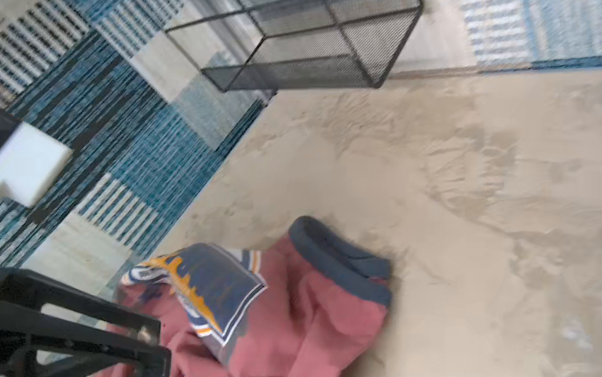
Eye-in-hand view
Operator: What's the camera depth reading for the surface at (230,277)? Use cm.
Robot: 37.2 centimetres
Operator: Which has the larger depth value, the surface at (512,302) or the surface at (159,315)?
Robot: the surface at (159,315)
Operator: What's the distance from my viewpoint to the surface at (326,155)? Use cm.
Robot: 54.6 centimetres
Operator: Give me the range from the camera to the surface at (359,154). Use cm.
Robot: 50.3 centimetres
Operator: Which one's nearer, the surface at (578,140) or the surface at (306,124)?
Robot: the surface at (578,140)
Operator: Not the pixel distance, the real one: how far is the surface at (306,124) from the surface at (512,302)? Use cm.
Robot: 40.9 centimetres
